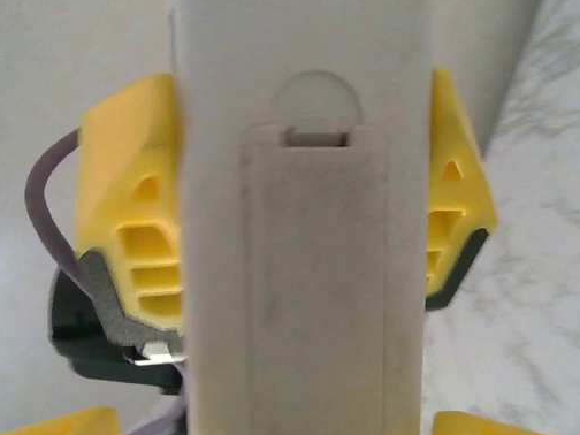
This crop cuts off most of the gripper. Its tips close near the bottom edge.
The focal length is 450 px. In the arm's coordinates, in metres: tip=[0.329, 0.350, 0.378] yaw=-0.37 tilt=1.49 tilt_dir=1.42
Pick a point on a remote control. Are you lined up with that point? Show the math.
Remote control: at (302, 267)
Spot straight below the gripper: (275, 432)
Error right in the picture ≈ 0.034 m
Error up in the picture ≈ 0.011 m
Picture right, in the arm's axes = (cos(yaw), sin(yaw)) = (cos(-0.37), sin(-0.37)) = (0.932, -0.362)
Picture up, in the arm's axes = (-sin(yaw), cos(yaw)) = (0.362, 0.932)
Move = error right × picture right + error up × picture up = 0.034 × (0.932, -0.362) + 0.011 × (0.362, 0.932) = (0.036, -0.002) m
Goal = tip + move = (0.329, 0.350) + (0.036, -0.002) = (0.365, 0.348) m
Distance to move = √(0.036² + (-0.002)²) = 0.036 m
Lined up (within 0.02 m)? 0.036 ≥ 0.02, so no
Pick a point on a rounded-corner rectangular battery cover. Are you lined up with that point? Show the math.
Rounded-corner rectangular battery cover: at (313, 312)
Spot straight below the gripper: (275, 432)
Error right in the picture ≈ 0.028 m
Error up in the picture ≈ 0.007 m
Picture right, in the arm's axes = (cos(yaw), sin(yaw)) = (cos(-0.37), sin(-0.37)) = (0.932, -0.362)
Picture up, in the arm's axes = (-sin(yaw), cos(yaw)) = (0.362, 0.932)
Move = error right × picture right + error up × picture up = 0.028 × (0.932, -0.362) + 0.007 × (0.362, 0.932) = (0.029, -0.004) m
Goal = tip + move = (0.329, 0.350) + (0.029, -0.004) = (0.358, 0.346) m
Distance to move = √(0.029² + (-0.004)²) = 0.029 m
Lined up (within 0.02 m)? 0.029 ≥ 0.02, so no
